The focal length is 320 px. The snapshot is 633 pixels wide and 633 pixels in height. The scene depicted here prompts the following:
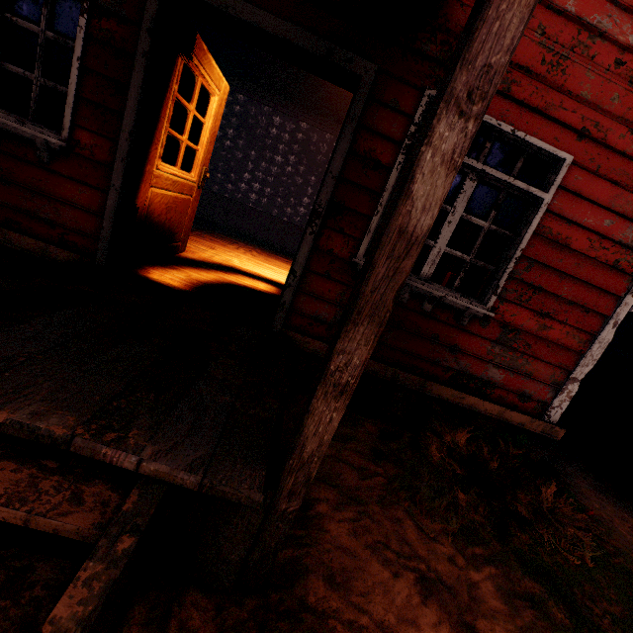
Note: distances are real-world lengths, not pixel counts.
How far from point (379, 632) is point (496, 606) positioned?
2.96 ft

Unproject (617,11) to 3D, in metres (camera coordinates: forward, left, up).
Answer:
(2.47, -2.35, 2.38)

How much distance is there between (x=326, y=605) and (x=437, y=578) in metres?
0.82

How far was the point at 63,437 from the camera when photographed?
117cm

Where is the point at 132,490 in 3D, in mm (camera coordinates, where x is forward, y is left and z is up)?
(1238, 722, -679)

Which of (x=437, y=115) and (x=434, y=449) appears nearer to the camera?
(x=437, y=115)

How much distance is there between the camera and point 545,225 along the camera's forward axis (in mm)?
2906

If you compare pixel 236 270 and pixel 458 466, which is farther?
pixel 236 270

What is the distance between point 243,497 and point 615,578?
3328 mm

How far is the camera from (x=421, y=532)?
2258 millimetres

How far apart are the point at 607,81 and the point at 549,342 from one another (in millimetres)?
2286

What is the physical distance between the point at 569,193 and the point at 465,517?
290 centimetres

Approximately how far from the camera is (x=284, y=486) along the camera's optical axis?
139 cm

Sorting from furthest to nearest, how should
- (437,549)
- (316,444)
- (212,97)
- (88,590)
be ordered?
(212,97) → (437,549) → (316,444) → (88,590)

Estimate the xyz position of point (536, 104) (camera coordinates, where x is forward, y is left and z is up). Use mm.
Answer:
(2625, -1825, 1760)

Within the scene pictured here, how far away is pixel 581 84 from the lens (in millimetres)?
2590

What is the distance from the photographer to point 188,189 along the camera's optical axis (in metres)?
3.82

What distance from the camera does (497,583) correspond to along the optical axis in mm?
2113

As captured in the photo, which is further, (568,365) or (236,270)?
(236,270)

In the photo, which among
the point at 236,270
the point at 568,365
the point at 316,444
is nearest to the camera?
the point at 316,444

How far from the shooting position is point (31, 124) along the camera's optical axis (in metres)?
2.59

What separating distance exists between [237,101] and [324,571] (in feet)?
36.9

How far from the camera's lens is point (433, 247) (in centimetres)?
298
